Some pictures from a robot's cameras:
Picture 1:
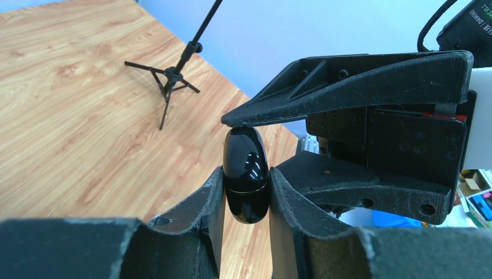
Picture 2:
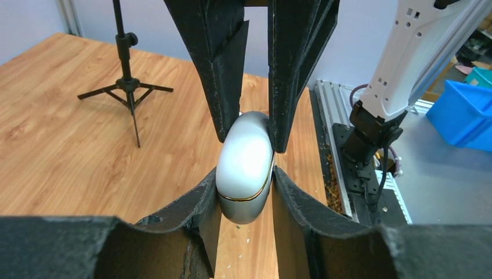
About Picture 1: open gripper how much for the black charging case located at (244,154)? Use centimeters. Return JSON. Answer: {"estimate_cm": 2.3}
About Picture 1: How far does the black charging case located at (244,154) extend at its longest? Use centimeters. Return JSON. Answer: {"estimate_cm": 5.1}
